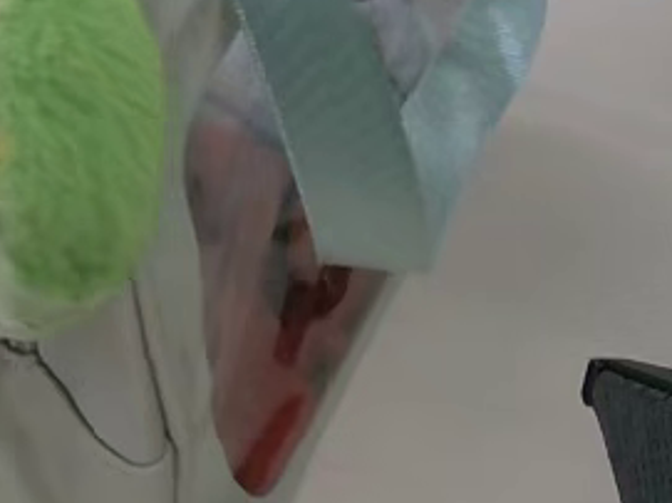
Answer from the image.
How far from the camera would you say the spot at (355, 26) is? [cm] 16.3 centimeters
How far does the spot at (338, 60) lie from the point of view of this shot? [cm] 16.4 centimeters
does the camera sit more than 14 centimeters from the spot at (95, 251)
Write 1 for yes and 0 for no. 0
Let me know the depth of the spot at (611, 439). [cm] 10.4 centimeters
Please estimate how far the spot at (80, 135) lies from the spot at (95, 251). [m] 0.013 meters
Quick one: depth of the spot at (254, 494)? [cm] 21.2 centimeters
